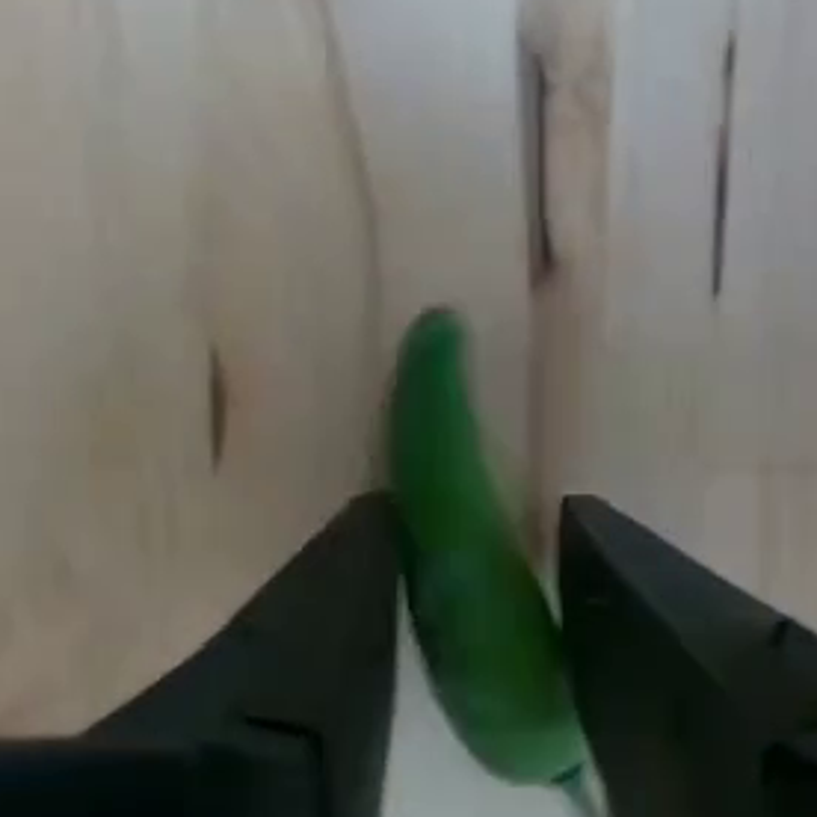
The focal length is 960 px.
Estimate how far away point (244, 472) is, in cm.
10.5
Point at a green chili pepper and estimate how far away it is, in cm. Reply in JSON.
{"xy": [448, 475], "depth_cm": 9.7}
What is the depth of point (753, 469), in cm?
11.5
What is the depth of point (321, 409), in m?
0.10
